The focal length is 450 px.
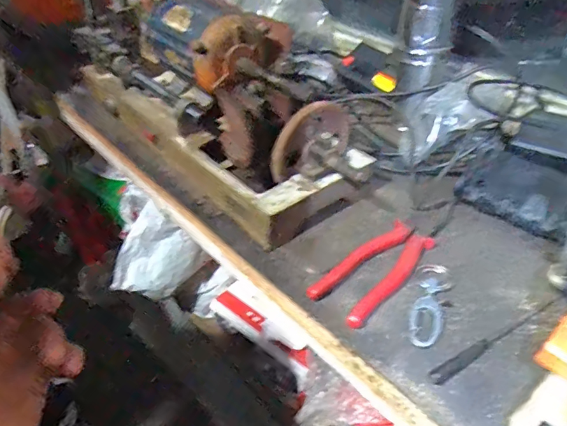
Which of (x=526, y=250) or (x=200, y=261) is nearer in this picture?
(x=526, y=250)

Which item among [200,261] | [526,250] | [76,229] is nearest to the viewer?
[526,250]

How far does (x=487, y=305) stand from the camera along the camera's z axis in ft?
1.248

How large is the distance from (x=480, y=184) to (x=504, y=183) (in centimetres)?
2.3

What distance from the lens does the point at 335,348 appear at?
14.38 inches

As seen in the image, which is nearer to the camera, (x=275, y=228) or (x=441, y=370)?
(x=441, y=370)

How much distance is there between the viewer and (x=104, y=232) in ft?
3.098

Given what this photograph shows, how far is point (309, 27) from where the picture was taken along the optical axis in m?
0.693

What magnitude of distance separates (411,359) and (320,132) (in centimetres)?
21.3

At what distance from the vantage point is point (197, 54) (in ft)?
1.465

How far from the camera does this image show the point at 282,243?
425 mm

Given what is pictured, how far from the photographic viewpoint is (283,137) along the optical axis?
1.332 feet

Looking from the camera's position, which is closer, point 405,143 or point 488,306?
point 488,306

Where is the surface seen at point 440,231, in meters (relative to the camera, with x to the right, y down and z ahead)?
(0.155, 0.018, 0.441)

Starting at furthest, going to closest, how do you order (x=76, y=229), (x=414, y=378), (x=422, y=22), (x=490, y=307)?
1. (x=76, y=229)
2. (x=422, y=22)
3. (x=490, y=307)
4. (x=414, y=378)

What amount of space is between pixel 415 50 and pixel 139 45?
337 millimetres

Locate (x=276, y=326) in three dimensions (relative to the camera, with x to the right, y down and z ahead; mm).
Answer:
(-11, 176, 699)

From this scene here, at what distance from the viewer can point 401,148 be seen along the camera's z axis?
1.711ft

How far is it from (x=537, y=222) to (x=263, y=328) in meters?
0.427

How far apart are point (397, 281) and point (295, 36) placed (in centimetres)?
46.0

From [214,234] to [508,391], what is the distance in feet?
0.978

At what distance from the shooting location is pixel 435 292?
1.259 ft

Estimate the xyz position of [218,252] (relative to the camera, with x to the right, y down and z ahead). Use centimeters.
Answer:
(-7.0, 4.3, 48.0)
